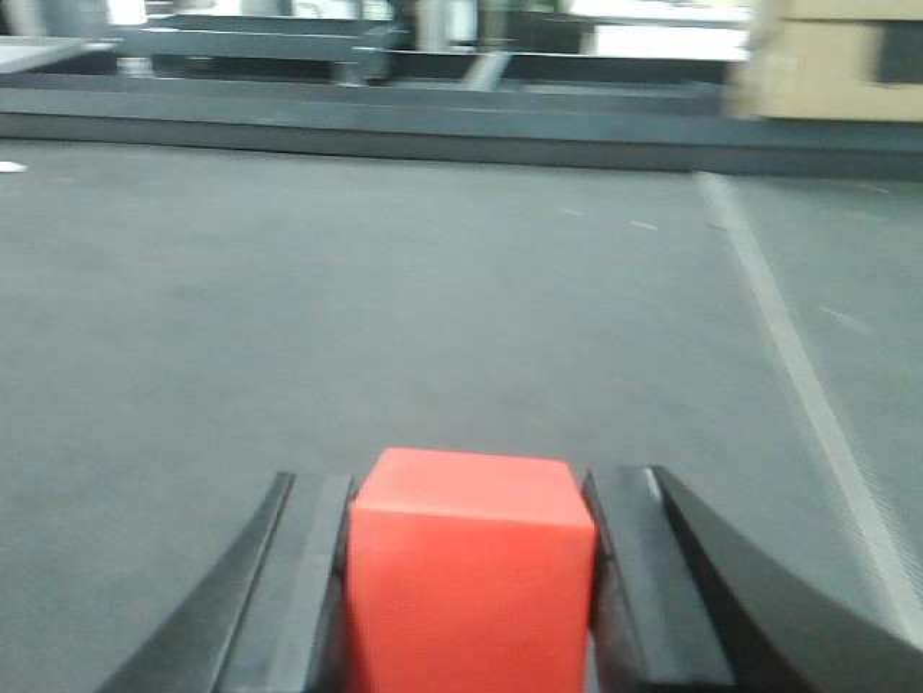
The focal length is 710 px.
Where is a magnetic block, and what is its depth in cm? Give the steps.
Position in the image: (469, 555)
Edge pixels: (348, 571), (592, 571)
Span in the image = 592 - 348 = 244 px
Real span ~ 3.2 cm
Distance = focal length * real span / span in the image = 710 * 3.2 / 244 = 9.3 cm
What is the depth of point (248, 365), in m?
0.603
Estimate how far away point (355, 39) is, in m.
1.663
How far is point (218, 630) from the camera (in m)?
0.076
